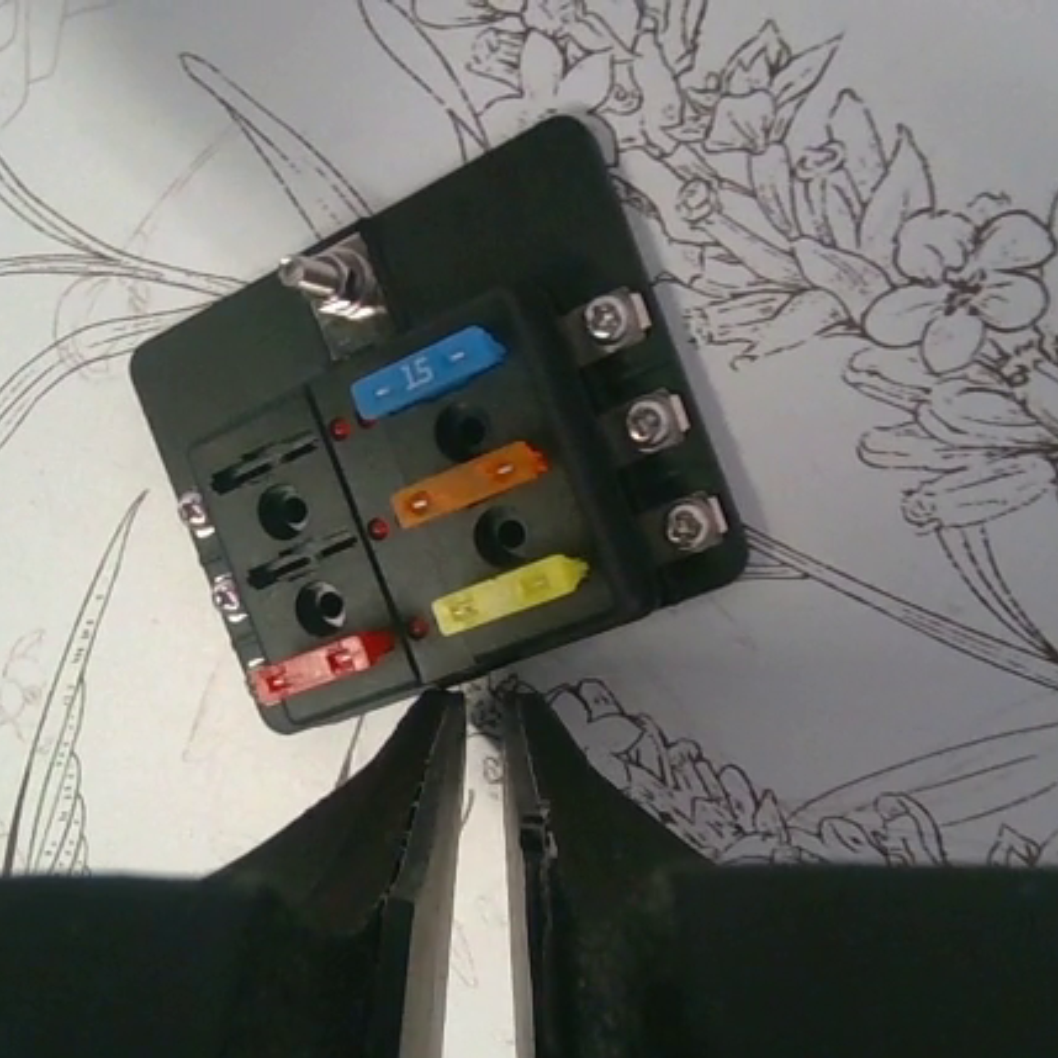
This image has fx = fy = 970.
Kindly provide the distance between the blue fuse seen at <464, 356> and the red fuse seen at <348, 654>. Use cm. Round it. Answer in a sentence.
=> They're about 4 cm apart.
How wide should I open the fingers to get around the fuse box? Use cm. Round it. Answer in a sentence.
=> I'd say 8 cm.
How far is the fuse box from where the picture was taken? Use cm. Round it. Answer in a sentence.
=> The camera is 13 cm from the fuse box.
